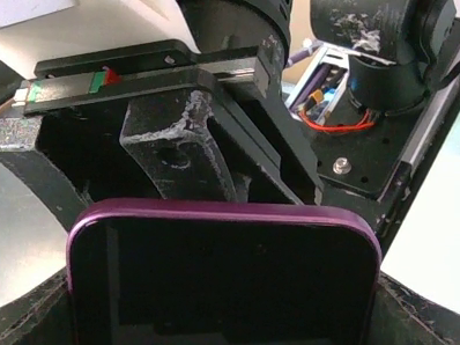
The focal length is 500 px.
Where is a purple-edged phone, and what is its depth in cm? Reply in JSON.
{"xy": [221, 288], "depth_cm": 10.9}
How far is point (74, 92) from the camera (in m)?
0.123
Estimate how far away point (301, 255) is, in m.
0.106
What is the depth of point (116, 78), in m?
0.123
